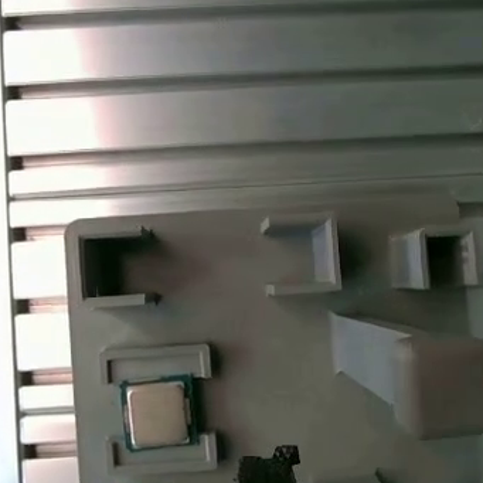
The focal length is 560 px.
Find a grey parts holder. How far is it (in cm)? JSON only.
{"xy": [435, 378], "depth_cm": 16.7}
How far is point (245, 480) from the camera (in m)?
0.144
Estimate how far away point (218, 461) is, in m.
0.303
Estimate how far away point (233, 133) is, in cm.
31.6
